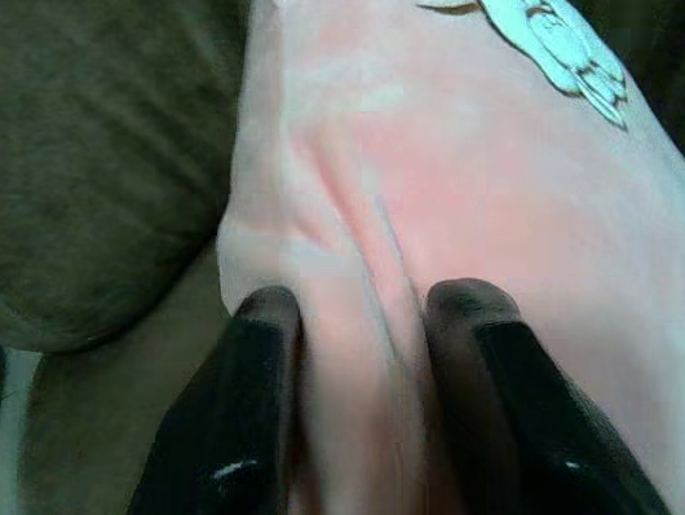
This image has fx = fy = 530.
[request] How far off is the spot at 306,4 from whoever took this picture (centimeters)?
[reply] I'd say 15.8 centimeters.
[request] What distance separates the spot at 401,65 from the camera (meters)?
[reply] It's roughly 0.146 meters from the lens.
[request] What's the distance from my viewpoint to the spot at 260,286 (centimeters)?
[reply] 11.1 centimeters from the camera.
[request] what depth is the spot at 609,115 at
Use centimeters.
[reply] Looks like 19.0 centimeters.
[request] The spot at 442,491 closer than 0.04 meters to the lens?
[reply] No
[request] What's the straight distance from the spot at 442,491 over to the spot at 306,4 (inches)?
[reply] Around 5.4 inches.
